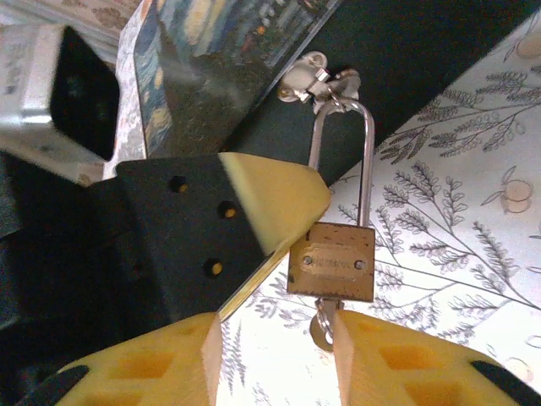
In the tool frame, what is the left/right and up/down move toward the hasp located at <325, 80>?
Answer:
The move is 0.8 inches to the right and 2.4 inches up.
Should you shift left or right to be lined up with the small brass padlock located at <331, 263>?
Answer:
I'd say right.
How much does the wrist need to advance for the fingertips to be even with the small brass padlock located at <331, 263>?
Answer:
It's 0.9 inches.
What's the approach-axis offset to the hasp located at <325, 80> from the fingertips?
Answer:
2.7 inches ahead.
